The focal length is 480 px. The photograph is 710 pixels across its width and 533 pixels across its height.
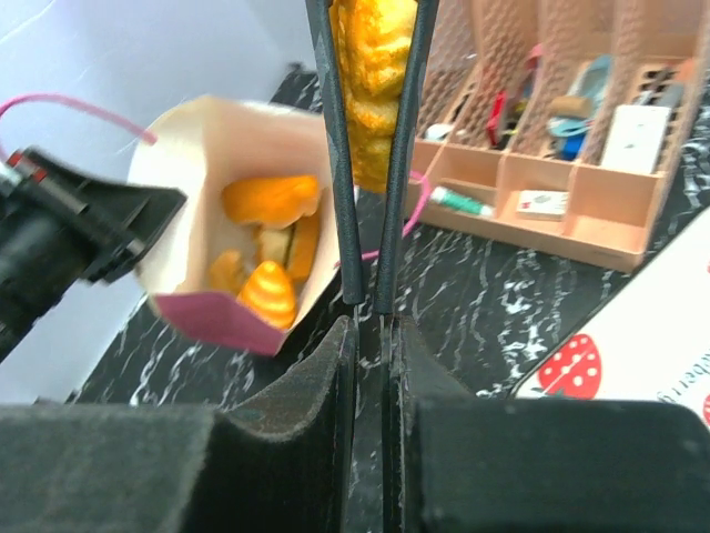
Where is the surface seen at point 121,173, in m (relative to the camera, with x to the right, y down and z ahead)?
(-0.356, -0.142, 0.771)

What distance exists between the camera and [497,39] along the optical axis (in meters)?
0.61

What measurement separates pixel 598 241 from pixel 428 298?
204 mm

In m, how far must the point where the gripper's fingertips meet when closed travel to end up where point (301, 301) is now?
0.41

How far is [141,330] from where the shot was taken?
2.478 feet

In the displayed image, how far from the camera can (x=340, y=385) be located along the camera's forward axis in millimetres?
95

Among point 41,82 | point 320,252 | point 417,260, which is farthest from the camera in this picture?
point 41,82

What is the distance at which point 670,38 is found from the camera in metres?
0.55

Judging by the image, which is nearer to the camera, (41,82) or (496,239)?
(496,239)

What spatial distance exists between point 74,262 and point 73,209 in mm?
36

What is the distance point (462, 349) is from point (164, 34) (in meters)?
0.67

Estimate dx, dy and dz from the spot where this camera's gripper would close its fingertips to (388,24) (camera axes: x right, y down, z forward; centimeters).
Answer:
(0.3, -8.0, -2.7)

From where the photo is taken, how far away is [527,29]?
25.24 inches

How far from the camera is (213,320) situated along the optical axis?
42.8cm

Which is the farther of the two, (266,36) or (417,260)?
(266,36)

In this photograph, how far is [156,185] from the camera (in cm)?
41.1

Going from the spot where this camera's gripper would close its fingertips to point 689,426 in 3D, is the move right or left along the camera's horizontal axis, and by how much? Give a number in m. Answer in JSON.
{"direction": "right", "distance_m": 0.017}

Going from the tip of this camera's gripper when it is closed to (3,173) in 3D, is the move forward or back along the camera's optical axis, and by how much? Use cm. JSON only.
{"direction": "forward", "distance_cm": 17.0}

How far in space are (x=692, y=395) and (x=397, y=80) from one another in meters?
0.44

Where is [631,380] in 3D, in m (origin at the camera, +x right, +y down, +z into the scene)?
(0.264, 0.109, 0.433)

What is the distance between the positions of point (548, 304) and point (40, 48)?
71.1 cm

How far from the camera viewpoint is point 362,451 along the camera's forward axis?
0.51m

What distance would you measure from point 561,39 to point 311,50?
0.51 m

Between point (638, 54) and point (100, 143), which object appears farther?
point (100, 143)

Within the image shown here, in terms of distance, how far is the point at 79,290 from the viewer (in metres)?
0.76

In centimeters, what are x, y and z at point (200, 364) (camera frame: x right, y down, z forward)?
(-20.8, 13.3, 67.1)

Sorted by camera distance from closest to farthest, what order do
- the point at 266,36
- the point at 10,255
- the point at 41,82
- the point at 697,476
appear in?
the point at 697,476, the point at 10,255, the point at 41,82, the point at 266,36
